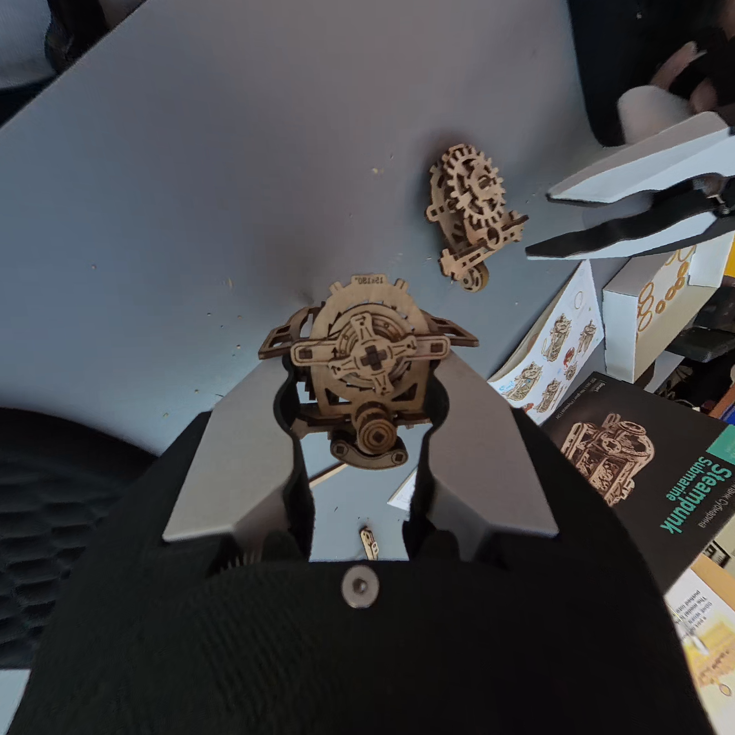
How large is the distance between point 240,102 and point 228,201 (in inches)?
1.48

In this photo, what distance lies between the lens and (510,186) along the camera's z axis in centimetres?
21.8

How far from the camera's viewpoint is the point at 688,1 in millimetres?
201

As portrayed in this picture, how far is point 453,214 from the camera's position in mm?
179

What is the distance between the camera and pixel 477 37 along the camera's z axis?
0.164 metres

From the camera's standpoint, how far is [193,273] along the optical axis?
144mm

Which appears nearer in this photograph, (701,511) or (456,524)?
(456,524)

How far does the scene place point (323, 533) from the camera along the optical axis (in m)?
0.278

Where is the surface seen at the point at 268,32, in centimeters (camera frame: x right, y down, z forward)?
(-3.9, -13.1, 12.3)

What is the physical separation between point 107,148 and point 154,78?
30 millimetres

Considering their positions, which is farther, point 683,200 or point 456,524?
point 683,200

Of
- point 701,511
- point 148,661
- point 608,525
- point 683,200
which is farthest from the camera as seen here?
point 701,511

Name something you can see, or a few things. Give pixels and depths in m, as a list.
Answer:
- black model box (641,470): 0.333 m
- round wooden gear assembly (368,356): 0.102 m

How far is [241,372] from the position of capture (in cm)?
17.6

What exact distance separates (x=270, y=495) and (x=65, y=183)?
5.34 inches

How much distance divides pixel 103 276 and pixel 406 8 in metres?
0.178

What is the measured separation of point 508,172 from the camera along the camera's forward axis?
21.2cm

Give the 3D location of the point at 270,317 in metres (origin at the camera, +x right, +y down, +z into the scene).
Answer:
(-0.053, -0.027, 0.171)
